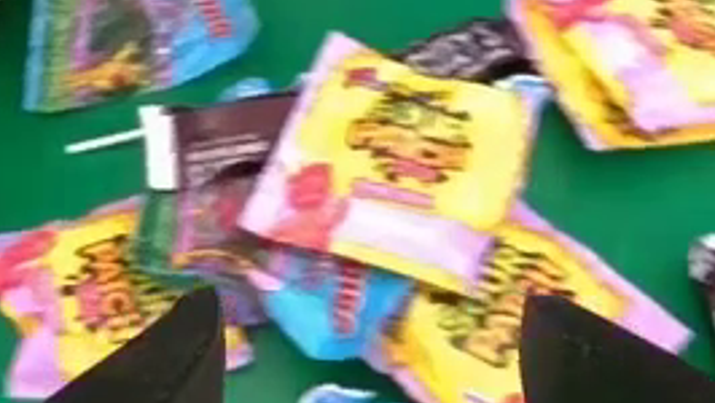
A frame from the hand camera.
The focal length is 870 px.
So how far away from us is the point at x=420, y=84 in this picture? -> 29.5 cm
How far do you reckon the point at x=345, y=347 is from the point at x=501, y=14? -> 16.6 cm
I want to know how far the point at x=345, y=347 is from the camera. -> 24.6 cm
From this vantage point, how far off is the point at x=501, y=14? -> 34.9 cm
What is the distance between the camera and the point at x=356, y=232? -> 26.1 cm
I need to know: is the point at x=288, y=173 over 50 cm from the camera? -> no
The point at x=259, y=321 closer than 60 cm to the lens? -> yes
At what distance from the camera does the point at x=616, y=256 appear? -> 29.2 cm
